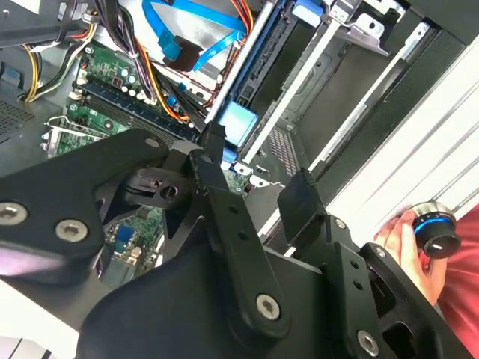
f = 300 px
[request] If the knob is struck on the side facing toward the disk, which way does it get knocked from the camera's view, left or right?
[reply] right
[request] Which way would a fan aimed from the knob at the disk push the air, right or left as seen by the camera?
[reply] left
